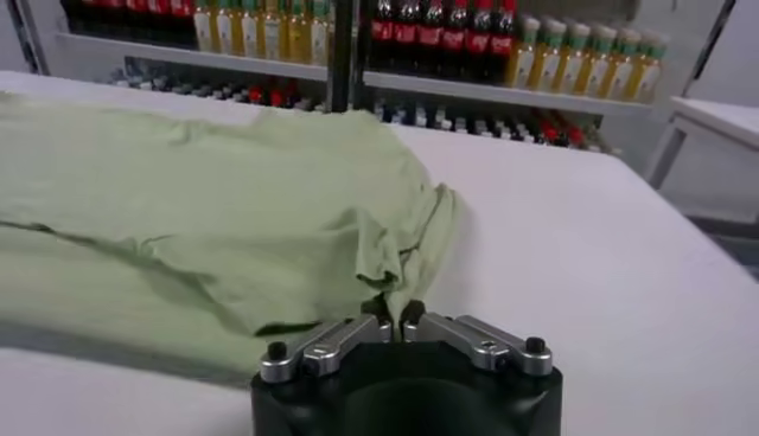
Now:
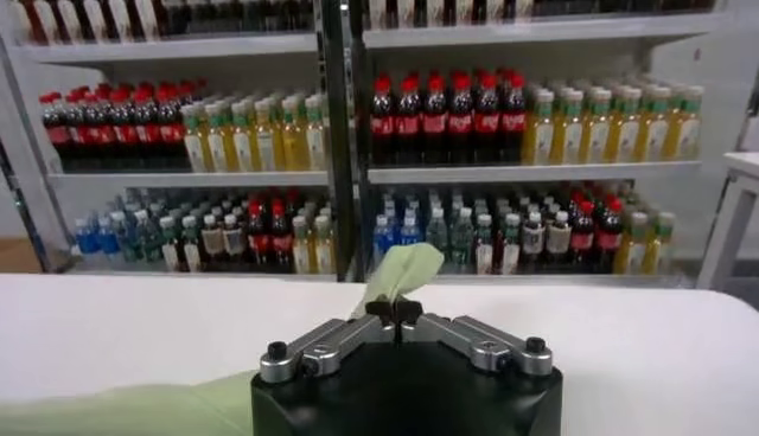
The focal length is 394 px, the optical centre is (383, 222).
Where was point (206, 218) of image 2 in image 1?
[208, 97]
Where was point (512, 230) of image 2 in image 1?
hidden
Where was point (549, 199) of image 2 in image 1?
[521, 126]
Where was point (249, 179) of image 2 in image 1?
[252, 65]
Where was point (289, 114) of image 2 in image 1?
[297, 5]
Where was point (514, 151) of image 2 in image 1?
[497, 72]
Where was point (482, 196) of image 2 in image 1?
[463, 114]
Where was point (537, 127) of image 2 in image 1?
[521, 53]
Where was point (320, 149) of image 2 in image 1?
[322, 45]
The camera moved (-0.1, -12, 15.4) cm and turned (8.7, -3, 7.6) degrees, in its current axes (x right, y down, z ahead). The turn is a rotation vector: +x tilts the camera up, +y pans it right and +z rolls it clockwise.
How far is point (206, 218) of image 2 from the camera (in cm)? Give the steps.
Same point in image 1: (208, 97)
Lens distortion: small
Without the rotation = (208, 97) rotated by (-8.7, 3, -7.6) degrees = (227, 183)
Disparity in y = 183 - 218 = -35 px
Pixels from centre = 183 - 222 = -39 px
Depth = (focal length · move down - pixels from centre · move ahead) / disparity = (394 · (-12) - (-39) · 15.4) / (-35) = (-4728 - (-600.6)) / (-35) = -4127.4 / (-35) = 117.9 cm
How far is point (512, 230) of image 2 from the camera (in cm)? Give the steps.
Same point in image 1: hidden, so can't triangulate
Estimated depth ≈ 110.3 cm
